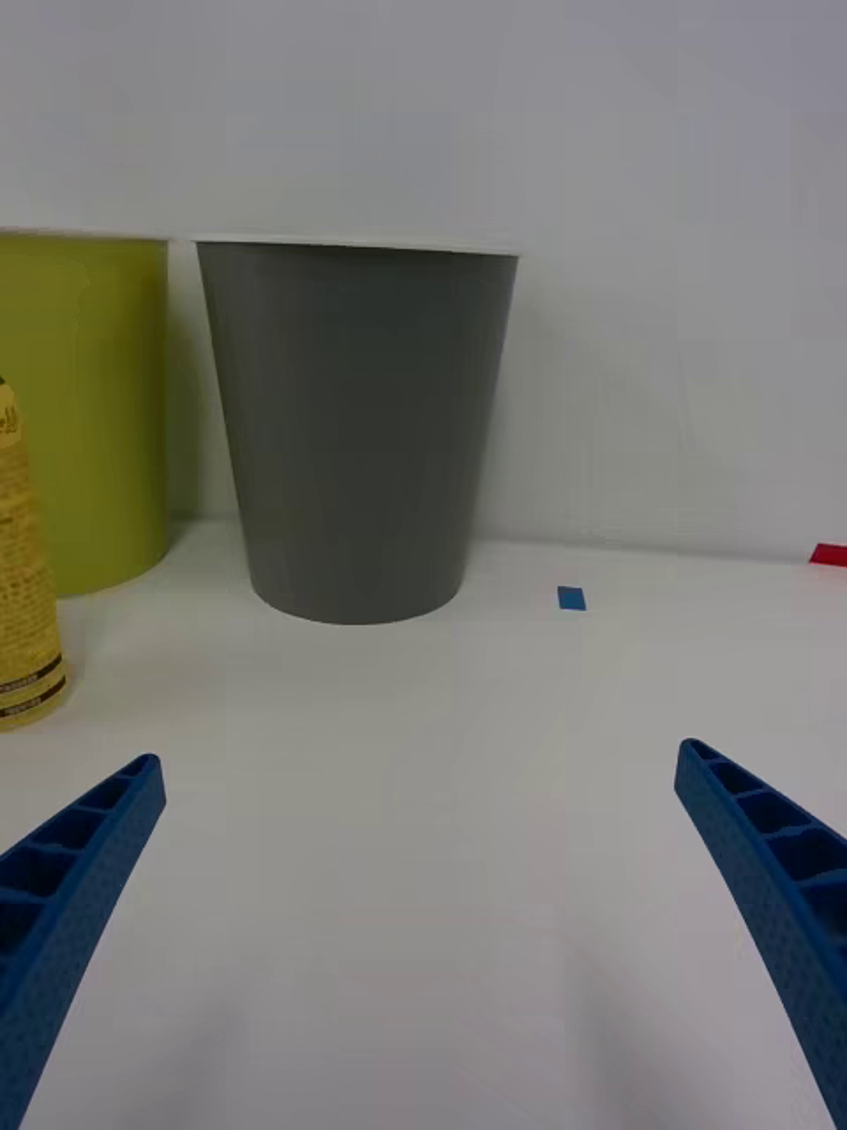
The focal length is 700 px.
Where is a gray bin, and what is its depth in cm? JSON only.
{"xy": [357, 422], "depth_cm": 39.9}
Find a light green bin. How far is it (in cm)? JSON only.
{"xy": [82, 408], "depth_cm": 43.0}
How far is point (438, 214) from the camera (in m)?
0.516
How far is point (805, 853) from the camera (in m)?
0.114
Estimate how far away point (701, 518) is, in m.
0.603
